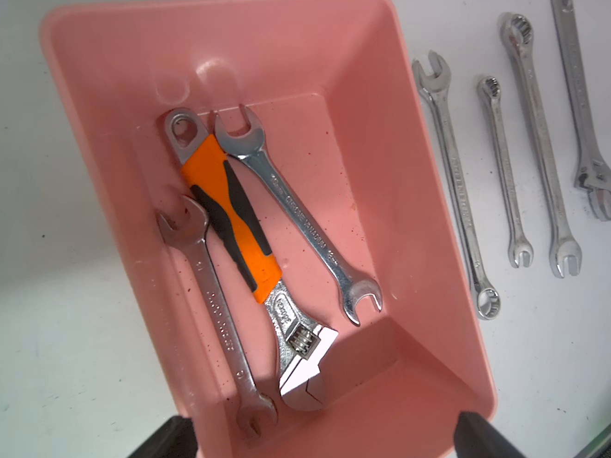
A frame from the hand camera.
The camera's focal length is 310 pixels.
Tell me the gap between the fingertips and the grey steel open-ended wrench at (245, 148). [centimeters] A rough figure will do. 17 cm
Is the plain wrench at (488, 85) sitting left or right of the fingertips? right
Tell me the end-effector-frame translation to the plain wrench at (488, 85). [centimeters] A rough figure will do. right by 15 cm, then up by 9 cm, then forward by 27 cm
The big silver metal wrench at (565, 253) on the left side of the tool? no
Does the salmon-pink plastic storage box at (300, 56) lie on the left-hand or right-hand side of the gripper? left
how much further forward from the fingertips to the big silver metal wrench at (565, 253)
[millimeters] 238 mm
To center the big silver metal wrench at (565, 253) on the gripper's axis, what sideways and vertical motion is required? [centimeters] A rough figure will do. right by 26 cm, then down by 6 cm
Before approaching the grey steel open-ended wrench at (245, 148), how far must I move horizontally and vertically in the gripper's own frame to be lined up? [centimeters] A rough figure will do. left by 6 cm, then up by 5 cm
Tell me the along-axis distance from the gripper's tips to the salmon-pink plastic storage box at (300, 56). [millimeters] 153 mm
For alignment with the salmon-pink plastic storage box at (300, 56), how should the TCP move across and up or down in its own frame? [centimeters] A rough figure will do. left by 2 cm, then up by 10 cm
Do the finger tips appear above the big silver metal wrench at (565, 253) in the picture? no
